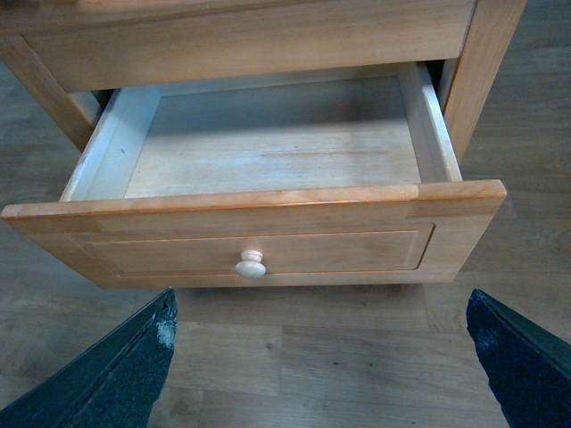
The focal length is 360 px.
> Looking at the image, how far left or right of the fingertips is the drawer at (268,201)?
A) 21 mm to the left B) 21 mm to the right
A
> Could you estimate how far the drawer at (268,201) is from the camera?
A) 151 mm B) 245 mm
B
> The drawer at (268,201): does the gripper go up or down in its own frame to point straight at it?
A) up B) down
B
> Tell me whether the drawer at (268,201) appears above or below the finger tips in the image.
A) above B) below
A
